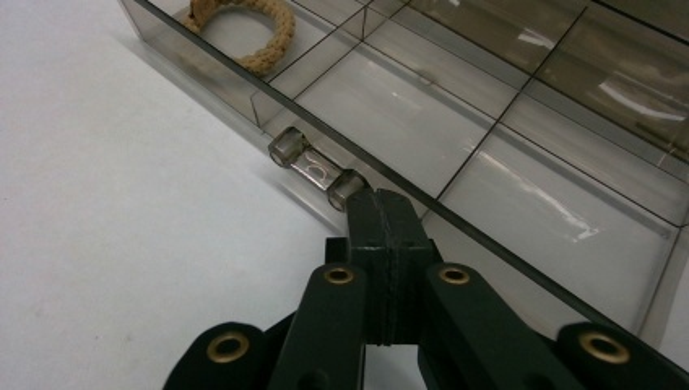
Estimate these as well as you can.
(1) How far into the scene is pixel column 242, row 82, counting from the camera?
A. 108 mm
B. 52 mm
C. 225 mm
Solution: A
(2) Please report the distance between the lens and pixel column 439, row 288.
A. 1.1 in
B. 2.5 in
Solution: B
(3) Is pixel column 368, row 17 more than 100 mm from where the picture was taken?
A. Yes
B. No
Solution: A
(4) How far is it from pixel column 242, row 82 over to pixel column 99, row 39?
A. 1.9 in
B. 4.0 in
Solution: B
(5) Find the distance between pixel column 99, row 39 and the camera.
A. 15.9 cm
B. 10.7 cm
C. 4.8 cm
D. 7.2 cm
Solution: A
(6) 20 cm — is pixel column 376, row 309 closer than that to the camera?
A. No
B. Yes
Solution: B
